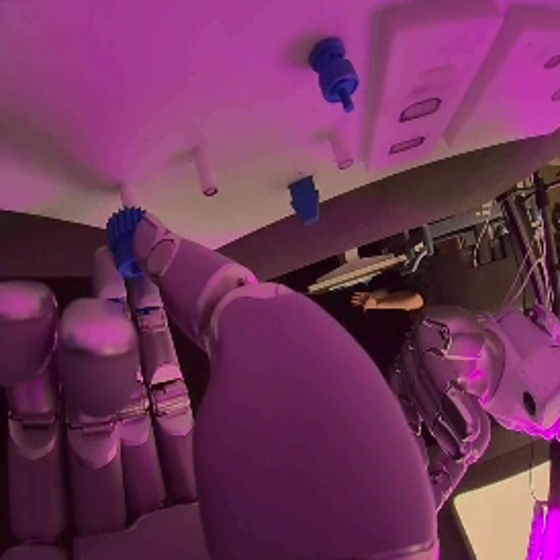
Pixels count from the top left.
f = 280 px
Q: From the camera's viewpoint, is the point at x=303, y=86 closer in than the point at x=305, y=172?
A: yes
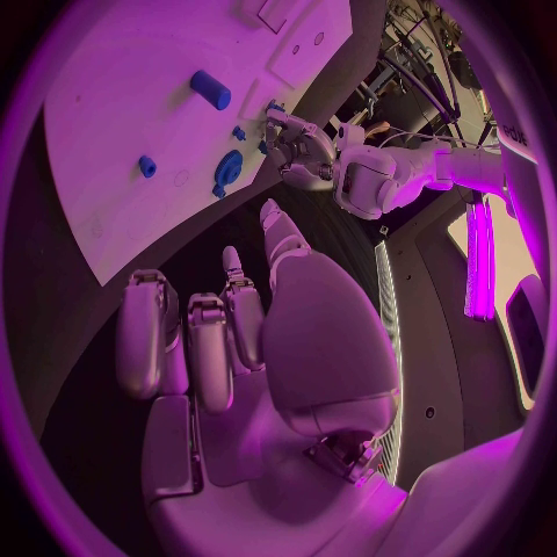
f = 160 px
Q: From the camera's viewpoint, is the point at x=139, y=228 closer in than the point at x=152, y=180?
A: no
